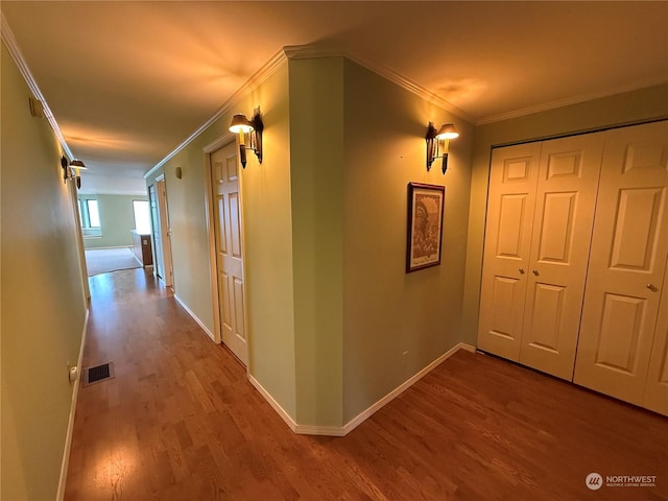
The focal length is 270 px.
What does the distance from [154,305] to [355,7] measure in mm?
4612

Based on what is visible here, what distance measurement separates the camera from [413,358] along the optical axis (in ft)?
7.52

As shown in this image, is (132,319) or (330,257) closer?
(330,257)

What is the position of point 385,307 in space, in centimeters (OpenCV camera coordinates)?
(37, 41, 197)

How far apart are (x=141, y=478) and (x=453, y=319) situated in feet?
8.70

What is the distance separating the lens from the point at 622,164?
1.96m

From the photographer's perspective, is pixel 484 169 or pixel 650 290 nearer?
pixel 650 290

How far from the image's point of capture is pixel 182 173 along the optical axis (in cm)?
349

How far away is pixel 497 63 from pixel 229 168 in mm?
2148

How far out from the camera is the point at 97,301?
442cm

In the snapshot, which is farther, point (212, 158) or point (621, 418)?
point (212, 158)

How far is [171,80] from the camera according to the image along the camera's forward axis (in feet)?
5.98

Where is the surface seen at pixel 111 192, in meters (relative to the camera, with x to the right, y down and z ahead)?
(-8.25, -2.14, 10.04)

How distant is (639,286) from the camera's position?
76.9 inches

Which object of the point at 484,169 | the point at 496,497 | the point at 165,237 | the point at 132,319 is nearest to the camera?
the point at 496,497

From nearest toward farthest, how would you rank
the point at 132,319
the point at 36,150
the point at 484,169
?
the point at 36,150, the point at 484,169, the point at 132,319

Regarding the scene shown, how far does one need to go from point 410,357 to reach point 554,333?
50.5 inches

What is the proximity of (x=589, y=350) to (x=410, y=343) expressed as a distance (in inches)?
56.1

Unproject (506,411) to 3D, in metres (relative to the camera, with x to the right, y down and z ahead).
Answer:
(1.28, 1.19, 2.00)

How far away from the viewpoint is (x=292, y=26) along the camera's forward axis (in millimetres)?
1307

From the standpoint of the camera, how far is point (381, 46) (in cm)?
146

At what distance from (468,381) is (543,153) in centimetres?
204

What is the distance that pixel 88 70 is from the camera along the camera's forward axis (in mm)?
1692
